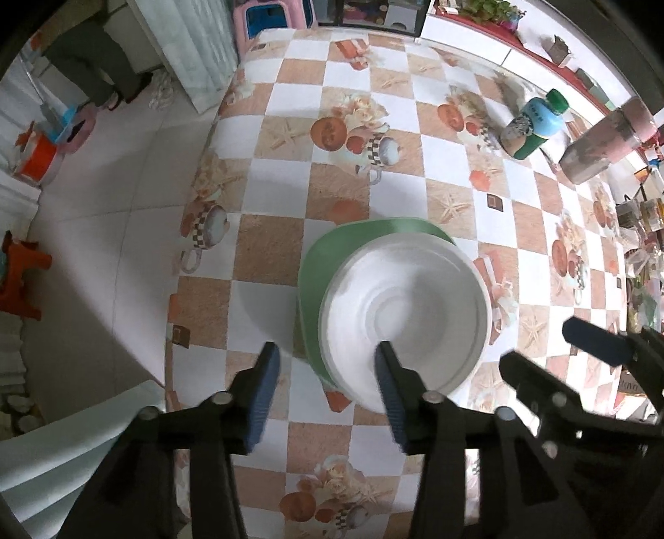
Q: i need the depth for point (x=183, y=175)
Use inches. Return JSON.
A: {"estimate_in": 32.6}
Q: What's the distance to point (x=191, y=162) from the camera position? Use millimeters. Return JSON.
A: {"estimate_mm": 838}
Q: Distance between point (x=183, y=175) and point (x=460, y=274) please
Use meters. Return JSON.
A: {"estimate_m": 1.003}
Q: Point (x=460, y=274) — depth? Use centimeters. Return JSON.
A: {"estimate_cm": 17.7}
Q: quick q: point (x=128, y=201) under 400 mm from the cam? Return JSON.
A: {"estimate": false}
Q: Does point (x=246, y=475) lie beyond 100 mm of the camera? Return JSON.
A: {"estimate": true}
